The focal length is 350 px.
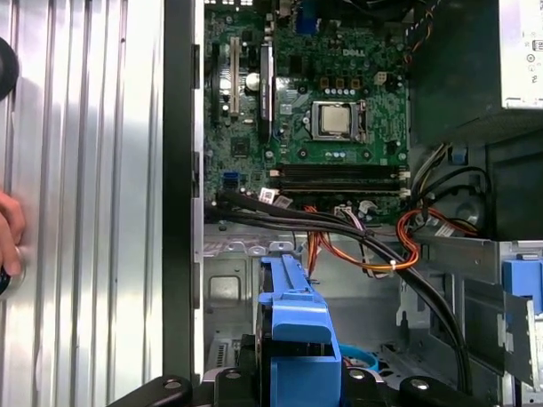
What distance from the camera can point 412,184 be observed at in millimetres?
416

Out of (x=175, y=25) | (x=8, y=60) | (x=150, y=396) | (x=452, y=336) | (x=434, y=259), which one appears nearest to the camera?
(x=150, y=396)

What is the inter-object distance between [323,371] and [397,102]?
1.257 ft

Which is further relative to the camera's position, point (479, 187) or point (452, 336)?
point (479, 187)

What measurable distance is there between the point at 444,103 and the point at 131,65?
1.145 feet

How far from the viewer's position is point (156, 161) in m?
0.41

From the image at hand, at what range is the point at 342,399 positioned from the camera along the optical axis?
9.8cm

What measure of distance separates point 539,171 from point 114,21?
1.631ft

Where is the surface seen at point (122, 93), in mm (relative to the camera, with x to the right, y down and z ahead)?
(-174, -128, 409)

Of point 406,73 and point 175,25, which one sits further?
point 406,73

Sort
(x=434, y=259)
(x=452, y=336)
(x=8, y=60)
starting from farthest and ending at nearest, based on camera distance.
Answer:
(x=8, y=60), (x=434, y=259), (x=452, y=336)

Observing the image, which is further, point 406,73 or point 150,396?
point 406,73

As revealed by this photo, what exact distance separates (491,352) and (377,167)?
21.2 centimetres

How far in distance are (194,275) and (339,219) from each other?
16.7cm

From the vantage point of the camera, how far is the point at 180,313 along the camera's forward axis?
230mm

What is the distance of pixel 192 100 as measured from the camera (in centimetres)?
23.9

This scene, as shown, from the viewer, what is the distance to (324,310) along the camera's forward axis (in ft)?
0.36

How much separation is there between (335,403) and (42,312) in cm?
40.1

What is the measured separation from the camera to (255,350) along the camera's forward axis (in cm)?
12.8

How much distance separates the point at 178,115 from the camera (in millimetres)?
236

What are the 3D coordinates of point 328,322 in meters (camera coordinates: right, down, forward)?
(0.017, 0.036, 0.106)

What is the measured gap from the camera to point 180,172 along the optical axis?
23.4cm

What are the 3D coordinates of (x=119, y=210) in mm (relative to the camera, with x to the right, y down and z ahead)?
(-174, 8, 400)
